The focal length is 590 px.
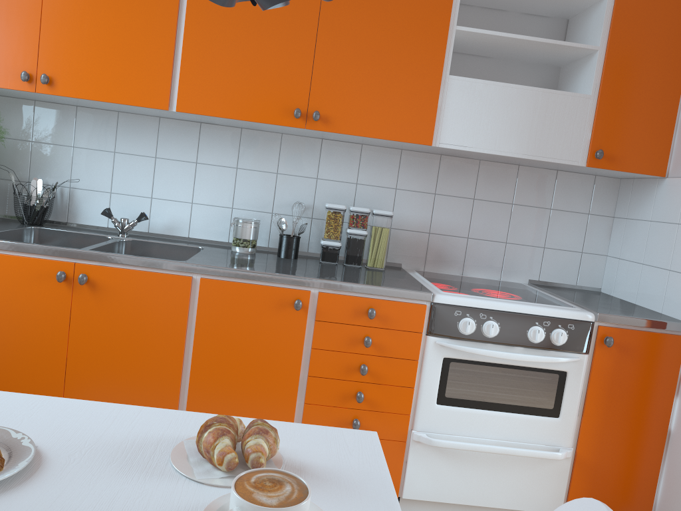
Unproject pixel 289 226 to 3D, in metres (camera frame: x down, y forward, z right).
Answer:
(-0.10, 2.76, -0.16)

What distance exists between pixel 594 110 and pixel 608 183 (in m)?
0.53

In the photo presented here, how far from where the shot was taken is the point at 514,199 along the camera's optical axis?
9.16 ft

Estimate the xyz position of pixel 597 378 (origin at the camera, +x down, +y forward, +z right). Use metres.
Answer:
(0.48, 2.20, 1.02)

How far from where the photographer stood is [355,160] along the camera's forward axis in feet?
9.00

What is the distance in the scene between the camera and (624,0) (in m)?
2.36

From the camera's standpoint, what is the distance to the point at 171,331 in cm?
212

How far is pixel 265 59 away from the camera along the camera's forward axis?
2.33 metres

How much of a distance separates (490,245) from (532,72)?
0.82 m

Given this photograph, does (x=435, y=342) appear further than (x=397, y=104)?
No

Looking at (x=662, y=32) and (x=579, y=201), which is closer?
(x=662, y=32)

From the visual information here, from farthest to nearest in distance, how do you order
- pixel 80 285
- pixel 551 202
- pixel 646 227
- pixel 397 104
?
pixel 551 202 > pixel 646 227 > pixel 397 104 > pixel 80 285

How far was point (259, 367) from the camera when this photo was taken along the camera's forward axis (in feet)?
7.03

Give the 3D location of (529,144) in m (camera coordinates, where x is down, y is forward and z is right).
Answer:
(-0.43, 2.42, 0.85)

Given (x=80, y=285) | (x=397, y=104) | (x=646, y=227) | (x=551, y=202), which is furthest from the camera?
(x=551, y=202)

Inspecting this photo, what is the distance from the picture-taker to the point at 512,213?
2.80 meters

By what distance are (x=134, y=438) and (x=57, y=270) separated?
1.35 metres

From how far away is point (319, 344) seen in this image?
84.4 inches

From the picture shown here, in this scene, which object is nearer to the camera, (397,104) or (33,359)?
(33,359)

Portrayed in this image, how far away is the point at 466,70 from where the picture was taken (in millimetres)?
2725

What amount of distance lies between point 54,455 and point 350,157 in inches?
82.8

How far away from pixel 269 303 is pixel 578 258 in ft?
5.25

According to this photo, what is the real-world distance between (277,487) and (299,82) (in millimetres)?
1905
